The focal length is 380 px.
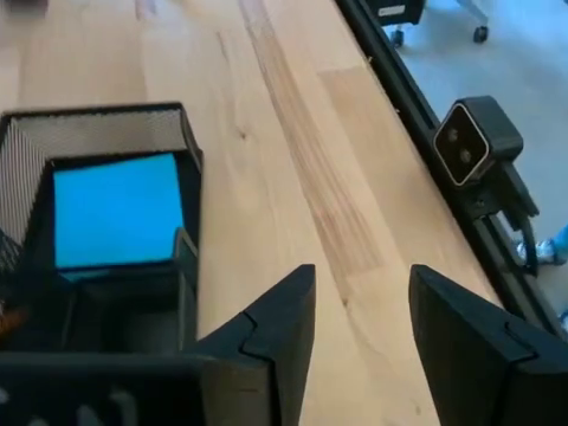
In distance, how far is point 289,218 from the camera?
0.259 m

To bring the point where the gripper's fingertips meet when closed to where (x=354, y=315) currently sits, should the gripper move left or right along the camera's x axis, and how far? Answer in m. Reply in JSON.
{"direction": "right", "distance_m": 0.022}

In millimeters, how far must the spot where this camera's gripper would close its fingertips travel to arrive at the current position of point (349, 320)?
125

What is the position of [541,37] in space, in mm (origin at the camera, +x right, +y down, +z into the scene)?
(1173, -804, 1641)

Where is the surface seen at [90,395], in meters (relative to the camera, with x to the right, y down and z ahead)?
(-0.018, 0.017, 0.036)

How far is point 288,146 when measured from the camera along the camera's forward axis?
0.290 m

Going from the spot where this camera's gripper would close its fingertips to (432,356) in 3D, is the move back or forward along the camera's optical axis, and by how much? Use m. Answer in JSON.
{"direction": "back", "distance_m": 0.025}

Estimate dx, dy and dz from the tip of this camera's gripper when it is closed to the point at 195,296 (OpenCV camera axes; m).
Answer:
(-0.071, 0.028, 0.120)

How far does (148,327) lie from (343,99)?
8.74 inches

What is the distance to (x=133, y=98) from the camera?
315 millimetres

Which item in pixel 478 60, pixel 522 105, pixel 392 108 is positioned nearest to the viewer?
pixel 392 108

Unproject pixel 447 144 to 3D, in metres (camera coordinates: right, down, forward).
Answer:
(0.112, -0.047, 0.253)

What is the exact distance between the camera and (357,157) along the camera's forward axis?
0.933 ft

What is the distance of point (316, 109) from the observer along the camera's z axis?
0.309 m

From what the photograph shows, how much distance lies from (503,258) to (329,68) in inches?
8.28

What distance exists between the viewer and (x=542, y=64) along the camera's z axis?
153.9 cm

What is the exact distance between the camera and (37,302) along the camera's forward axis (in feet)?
0.724

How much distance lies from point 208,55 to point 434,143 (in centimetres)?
20.8

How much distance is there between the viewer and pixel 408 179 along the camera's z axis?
27.5 cm

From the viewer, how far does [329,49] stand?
1.135ft

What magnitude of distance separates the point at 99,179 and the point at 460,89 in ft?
4.996

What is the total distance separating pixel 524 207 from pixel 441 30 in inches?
68.53

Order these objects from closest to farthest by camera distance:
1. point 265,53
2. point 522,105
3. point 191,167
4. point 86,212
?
point 86,212
point 191,167
point 265,53
point 522,105

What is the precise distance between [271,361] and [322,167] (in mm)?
227

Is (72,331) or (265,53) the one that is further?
(265,53)

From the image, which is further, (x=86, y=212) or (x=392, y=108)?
(x=392, y=108)
